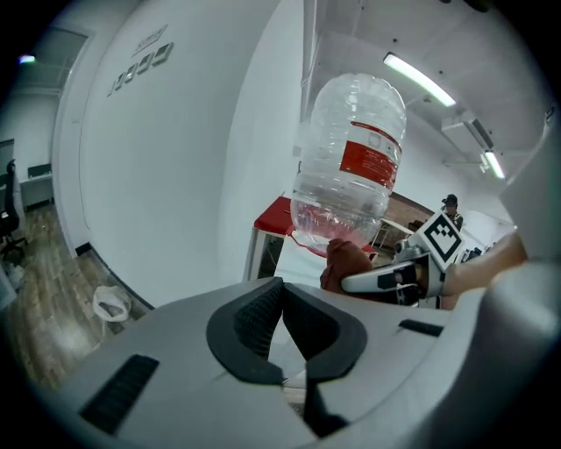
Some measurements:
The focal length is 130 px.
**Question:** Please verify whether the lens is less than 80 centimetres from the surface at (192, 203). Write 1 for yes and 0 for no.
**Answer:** 1

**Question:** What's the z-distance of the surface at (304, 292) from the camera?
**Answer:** Approximately 8.6 centimetres

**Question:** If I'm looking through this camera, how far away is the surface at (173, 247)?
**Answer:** Approximately 37.7 centimetres

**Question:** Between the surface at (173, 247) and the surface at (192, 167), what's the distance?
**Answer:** Approximately 28.3 centimetres

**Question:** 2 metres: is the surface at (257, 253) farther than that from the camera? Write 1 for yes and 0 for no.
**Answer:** 0

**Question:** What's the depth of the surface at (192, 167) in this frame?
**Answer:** Approximately 28.9 centimetres

